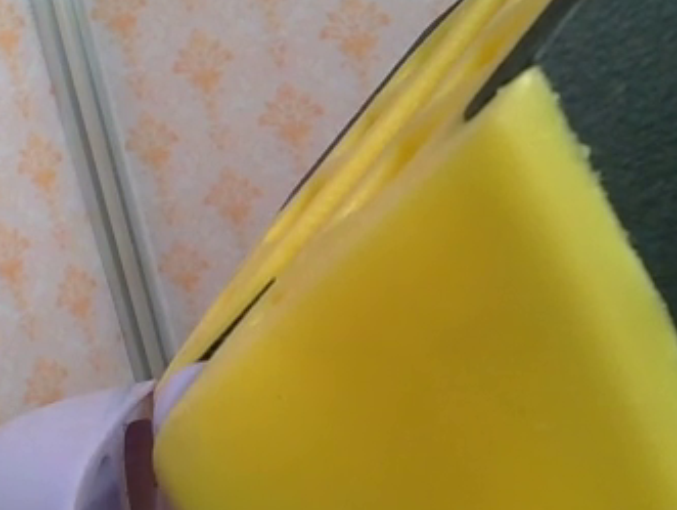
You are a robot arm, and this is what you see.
<question>In three-dimensional space, how far apart are the surface at (174, 492) and the surface at (88, 381) in m? Format: JSON</question>
<answer>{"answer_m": 0.724}</answer>
<question>Quick one: depth of the surface at (174, 492) in m? Format: JSON</question>
<answer>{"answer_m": 0.060}</answer>
<question>Need depth of the surface at (88, 381) from the camera. Answer in m. Format: JSON</question>
<answer>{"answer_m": 0.741}</answer>
